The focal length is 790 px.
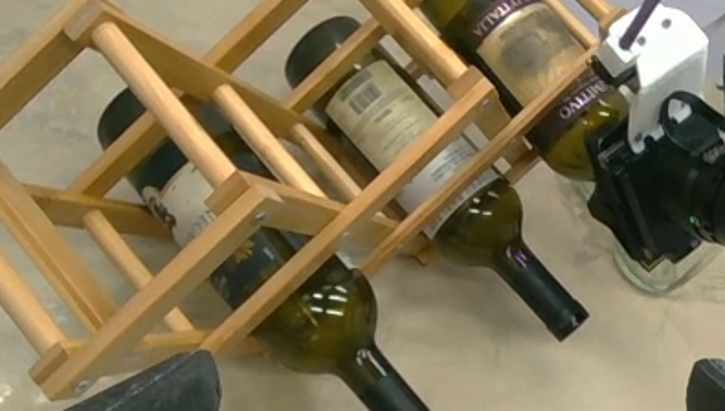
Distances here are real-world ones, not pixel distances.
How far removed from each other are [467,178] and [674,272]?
279mm

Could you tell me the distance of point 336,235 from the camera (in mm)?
434

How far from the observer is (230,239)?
34.3cm

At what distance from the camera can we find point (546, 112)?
51.7 cm

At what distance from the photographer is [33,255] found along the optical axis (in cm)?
38.4

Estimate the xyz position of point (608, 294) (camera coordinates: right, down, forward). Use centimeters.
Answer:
(22.1, 8.0, 68.7)

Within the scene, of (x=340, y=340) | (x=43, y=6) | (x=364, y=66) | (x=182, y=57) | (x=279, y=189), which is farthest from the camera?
(x=43, y=6)

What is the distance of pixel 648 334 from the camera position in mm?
672

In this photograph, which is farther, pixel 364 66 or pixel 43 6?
pixel 43 6

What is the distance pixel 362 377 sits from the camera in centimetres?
47.1

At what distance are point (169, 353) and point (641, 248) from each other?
0.299 metres

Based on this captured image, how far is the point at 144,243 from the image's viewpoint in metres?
0.551

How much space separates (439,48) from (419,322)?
25.0 cm

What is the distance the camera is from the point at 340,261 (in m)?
0.486

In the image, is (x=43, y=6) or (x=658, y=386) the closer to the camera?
(x=658, y=386)

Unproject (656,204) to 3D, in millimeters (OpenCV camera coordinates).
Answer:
(186, -1, 482)

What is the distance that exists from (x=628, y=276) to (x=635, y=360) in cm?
8.5

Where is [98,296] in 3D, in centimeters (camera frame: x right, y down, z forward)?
(-11.9, 4.2, 38.6)

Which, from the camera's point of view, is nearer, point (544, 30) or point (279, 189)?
point (279, 189)

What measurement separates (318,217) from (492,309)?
0.884 feet

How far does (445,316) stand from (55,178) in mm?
297

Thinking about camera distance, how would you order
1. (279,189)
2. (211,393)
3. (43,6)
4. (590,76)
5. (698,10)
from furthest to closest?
(698,10) → (43,6) → (590,76) → (279,189) → (211,393)

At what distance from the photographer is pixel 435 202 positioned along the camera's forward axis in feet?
1.729
